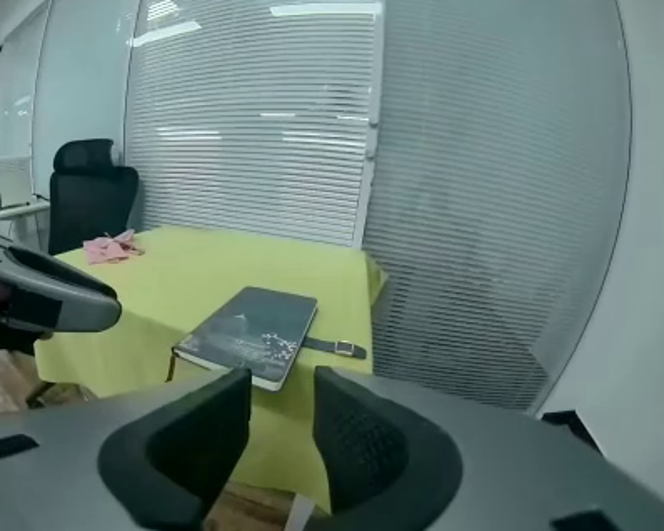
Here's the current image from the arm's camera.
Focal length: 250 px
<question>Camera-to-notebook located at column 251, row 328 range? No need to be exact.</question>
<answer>About 333 millimeters from the camera.</answer>
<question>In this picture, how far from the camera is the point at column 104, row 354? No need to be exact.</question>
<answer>Roughly 364 millimeters from the viewpoint.</answer>
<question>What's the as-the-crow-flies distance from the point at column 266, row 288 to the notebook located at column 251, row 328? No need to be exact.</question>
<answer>Around 154 millimeters.</answer>
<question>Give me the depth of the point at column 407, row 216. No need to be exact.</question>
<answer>Its depth is about 817 millimeters.</answer>
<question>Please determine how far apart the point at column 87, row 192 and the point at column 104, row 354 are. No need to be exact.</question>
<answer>Looks like 861 millimeters.</answer>
